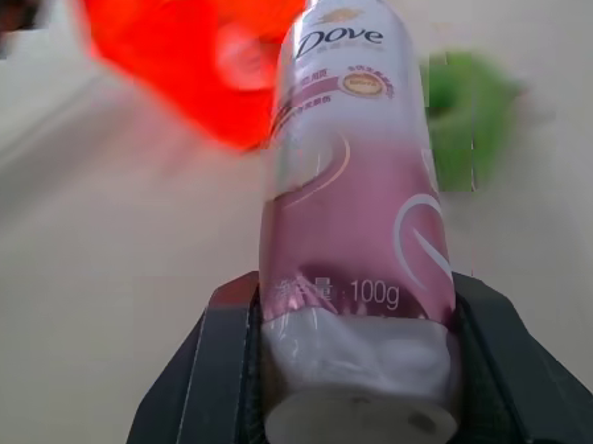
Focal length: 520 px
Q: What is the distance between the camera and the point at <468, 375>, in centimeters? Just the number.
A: 6.8
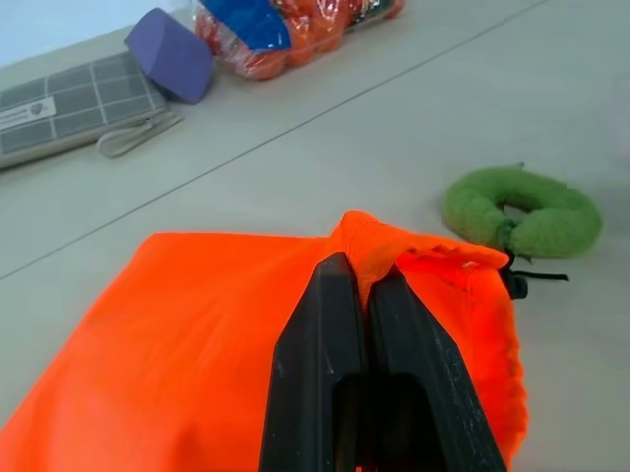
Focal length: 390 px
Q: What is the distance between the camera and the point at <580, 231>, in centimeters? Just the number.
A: 18.7
